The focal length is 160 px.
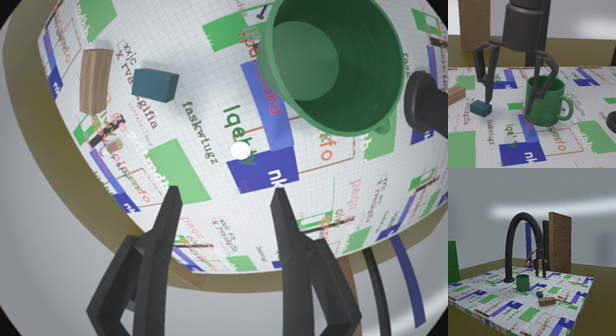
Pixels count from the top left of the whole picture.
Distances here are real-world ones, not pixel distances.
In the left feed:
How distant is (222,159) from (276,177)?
0.074 metres

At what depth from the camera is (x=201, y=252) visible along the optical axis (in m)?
0.356

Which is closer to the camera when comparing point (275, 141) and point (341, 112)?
point (341, 112)

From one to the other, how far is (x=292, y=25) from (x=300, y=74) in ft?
0.168

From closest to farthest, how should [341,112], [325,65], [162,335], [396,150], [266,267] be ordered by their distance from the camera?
[162,335], [341,112], [325,65], [396,150], [266,267]

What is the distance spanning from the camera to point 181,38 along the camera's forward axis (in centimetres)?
12.6

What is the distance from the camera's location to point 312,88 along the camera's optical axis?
0.134 meters

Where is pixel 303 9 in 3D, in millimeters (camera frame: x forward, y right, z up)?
(69, 58, 117)

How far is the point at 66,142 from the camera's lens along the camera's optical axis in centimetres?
140.8

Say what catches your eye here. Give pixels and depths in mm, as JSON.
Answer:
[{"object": "coin", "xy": [240, 150], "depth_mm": 188}, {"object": "block", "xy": [155, 84], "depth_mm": 137}, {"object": "battery", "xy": [111, 148], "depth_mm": 199}, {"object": "bolt", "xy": [262, 13], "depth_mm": 99}, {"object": "mug", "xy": [334, 63], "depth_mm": 113}]

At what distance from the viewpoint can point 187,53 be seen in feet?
0.444

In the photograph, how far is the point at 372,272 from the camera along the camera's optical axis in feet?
4.080

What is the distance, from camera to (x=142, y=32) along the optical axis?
12.1 centimetres

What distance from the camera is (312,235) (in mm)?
266

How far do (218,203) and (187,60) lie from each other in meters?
0.199

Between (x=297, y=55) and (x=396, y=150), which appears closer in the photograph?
(x=297, y=55)

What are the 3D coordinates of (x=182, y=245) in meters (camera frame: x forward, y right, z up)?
(0.350, -0.099, -0.186)

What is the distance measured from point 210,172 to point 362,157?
0.695 ft
